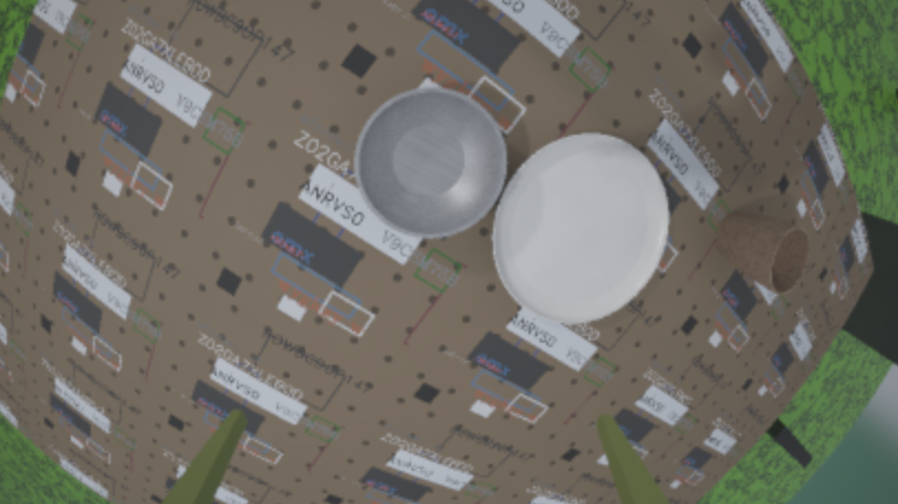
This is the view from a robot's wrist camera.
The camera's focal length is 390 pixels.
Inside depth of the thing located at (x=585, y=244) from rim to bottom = 1 centimeter
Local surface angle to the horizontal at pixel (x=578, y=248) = 0 degrees
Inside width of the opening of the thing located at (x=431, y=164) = 10 centimeters
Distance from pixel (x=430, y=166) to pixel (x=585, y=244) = 15 centimeters
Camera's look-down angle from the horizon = 71 degrees
